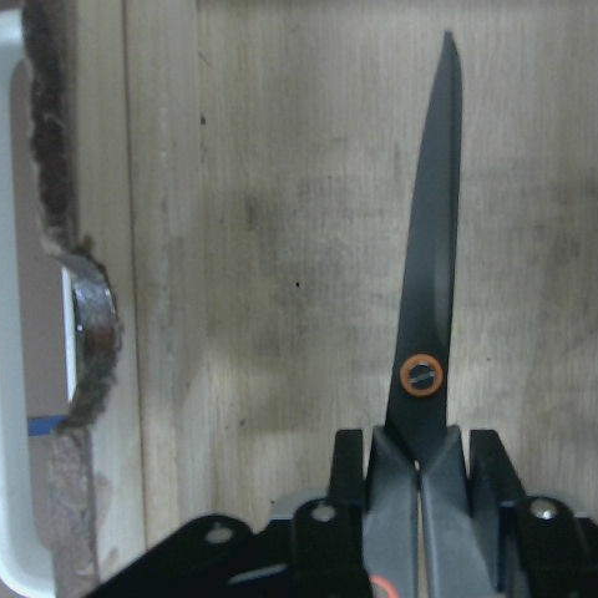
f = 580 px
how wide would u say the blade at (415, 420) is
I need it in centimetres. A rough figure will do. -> 1cm wide.
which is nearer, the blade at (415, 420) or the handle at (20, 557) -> Pretty sure it's the blade.
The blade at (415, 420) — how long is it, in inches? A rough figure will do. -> About 4in.
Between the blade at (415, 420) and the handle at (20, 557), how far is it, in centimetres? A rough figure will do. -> Around 12cm, point to point.
